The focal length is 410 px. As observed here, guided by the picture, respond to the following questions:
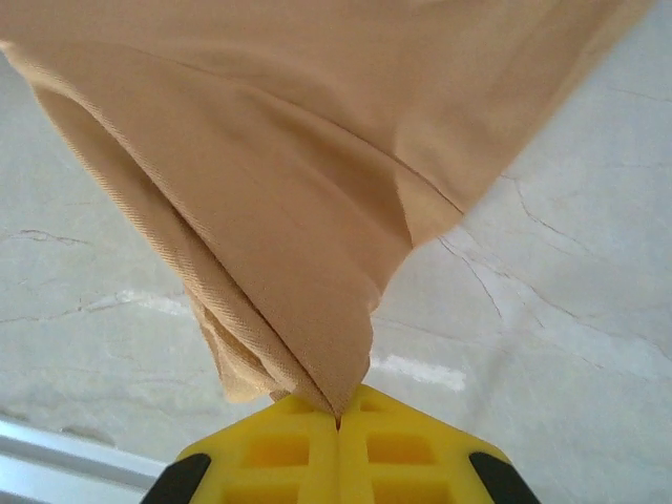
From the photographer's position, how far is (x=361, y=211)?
15.7cm

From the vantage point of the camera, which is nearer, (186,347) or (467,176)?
(467,176)

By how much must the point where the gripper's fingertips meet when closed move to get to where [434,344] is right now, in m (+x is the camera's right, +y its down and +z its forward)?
(0.042, 0.003, 0.080)

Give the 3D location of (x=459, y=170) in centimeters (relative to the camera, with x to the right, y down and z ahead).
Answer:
(5.0, -3.2, 16.0)

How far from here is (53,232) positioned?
182 mm

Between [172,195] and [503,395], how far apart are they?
0.15m

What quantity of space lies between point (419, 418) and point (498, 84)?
131 mm

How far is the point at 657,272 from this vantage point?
0.16 m

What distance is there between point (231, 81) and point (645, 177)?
162 millimetres

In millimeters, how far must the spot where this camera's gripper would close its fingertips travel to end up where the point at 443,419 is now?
103

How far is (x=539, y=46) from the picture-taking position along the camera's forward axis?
0.495 ft

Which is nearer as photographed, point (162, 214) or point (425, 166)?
point (162, 214)

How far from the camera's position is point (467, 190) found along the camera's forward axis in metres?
0.16

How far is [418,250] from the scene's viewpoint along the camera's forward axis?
168 mm

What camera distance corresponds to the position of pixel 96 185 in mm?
177

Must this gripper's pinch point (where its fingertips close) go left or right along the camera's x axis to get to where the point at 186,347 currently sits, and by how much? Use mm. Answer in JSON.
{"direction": "left", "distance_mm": 66}

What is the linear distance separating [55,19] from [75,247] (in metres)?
0.09

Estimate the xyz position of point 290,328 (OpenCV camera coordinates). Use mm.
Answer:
(-9, 16, 90)

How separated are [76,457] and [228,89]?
0.19 m

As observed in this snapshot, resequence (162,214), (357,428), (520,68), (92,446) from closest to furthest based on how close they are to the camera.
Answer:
(357,428) < (162,214) < (520,68) < (92,446)

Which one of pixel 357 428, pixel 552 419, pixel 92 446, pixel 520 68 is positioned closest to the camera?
pixel 357 428

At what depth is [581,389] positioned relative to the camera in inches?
6.69

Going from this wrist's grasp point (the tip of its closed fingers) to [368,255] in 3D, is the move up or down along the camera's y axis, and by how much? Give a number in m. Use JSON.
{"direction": "up", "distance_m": 0.034}

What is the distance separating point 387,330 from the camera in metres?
0.17

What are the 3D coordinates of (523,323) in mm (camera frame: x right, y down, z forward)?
(79, 29, 168)

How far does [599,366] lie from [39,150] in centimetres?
25.4
